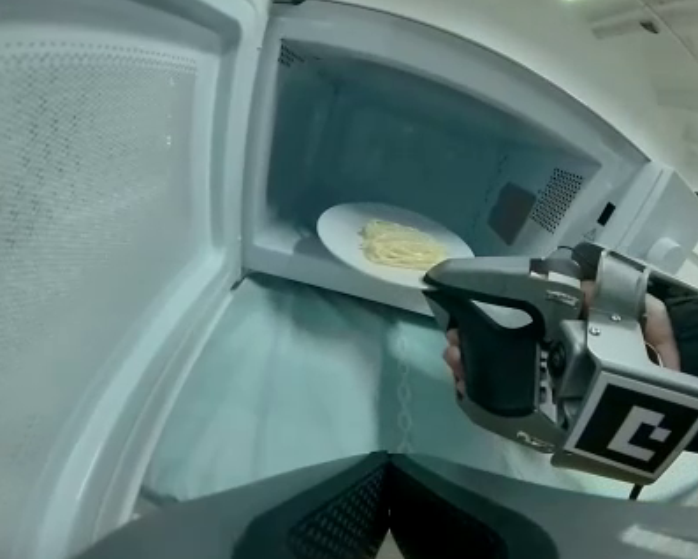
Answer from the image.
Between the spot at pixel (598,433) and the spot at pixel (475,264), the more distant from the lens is the spot at pixel (475,264).
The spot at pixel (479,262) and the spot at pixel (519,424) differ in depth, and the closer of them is the spot at pixel (519,424).
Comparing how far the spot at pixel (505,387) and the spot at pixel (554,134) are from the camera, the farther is the spot at pixel (554,134).
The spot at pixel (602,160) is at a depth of 163 mm.
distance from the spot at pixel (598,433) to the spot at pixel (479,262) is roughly 130 mm
